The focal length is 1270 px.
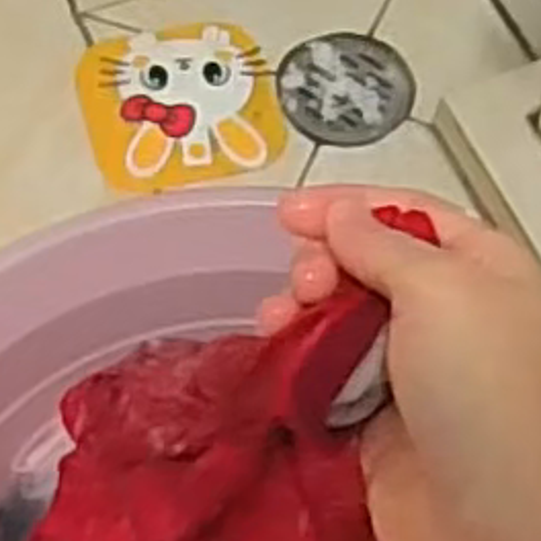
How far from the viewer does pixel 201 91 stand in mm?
963

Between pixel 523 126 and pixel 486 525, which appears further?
pixel 523 126

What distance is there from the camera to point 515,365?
11.49 inches

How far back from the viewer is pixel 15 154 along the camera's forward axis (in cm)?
94.1

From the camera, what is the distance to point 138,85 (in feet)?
3.144

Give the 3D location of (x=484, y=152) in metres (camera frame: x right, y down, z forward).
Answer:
(0.154, -0.085, 0.903)

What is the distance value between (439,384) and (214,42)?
725 mm

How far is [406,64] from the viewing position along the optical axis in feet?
3.228

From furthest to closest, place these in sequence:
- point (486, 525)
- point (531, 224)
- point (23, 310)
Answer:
point (531, 224)
point (23, 310)
point (486, 525)

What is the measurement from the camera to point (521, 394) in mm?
288

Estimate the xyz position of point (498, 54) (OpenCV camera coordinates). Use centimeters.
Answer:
(17.9, -17.0, 98.1)

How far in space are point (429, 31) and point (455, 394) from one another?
0.742m

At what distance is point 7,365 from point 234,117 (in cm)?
33.2

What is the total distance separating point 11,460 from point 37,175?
251 mm

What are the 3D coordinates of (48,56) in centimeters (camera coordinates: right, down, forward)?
(-17.2, -16.6, 98.1)

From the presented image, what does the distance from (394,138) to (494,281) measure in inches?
25.55

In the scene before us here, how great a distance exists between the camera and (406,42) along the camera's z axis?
99.2 cm

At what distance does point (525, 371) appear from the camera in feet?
0.954

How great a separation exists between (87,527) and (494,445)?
40.9 cm

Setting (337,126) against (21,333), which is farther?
(337,126)

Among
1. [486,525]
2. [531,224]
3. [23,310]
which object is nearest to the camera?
[486,525]

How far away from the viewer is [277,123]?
0.956 m
